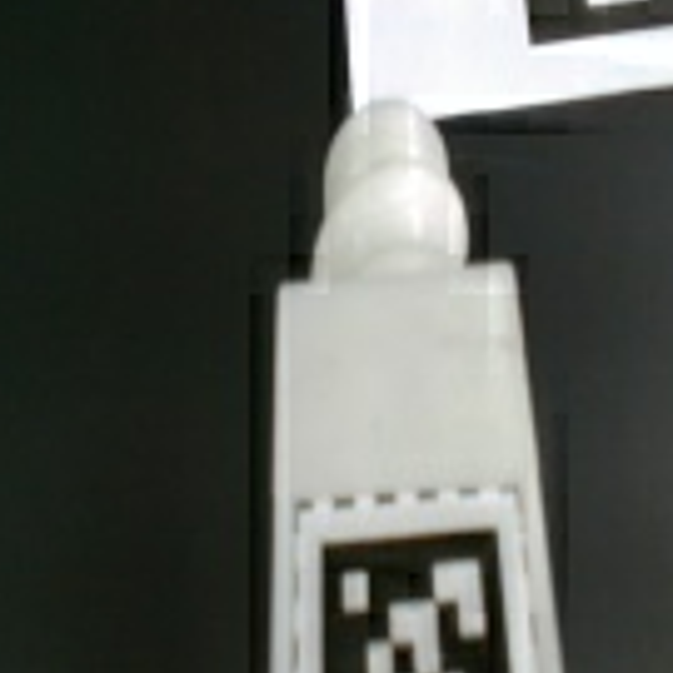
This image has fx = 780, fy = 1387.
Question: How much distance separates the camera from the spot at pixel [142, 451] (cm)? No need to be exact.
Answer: 20 centimeters

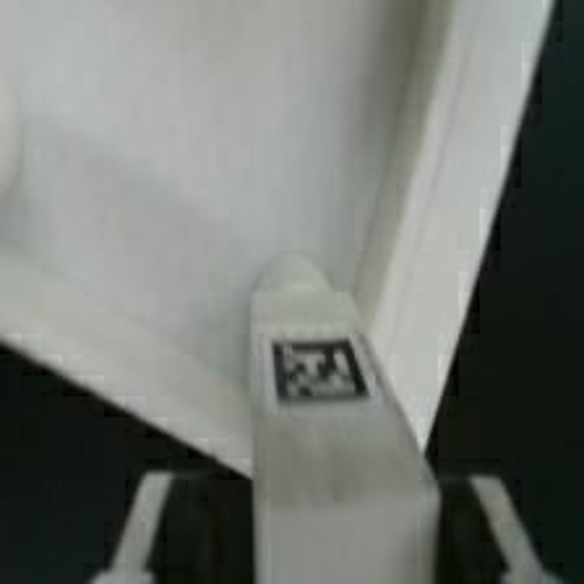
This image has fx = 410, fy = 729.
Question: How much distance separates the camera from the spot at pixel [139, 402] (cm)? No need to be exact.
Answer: 13 centimeters

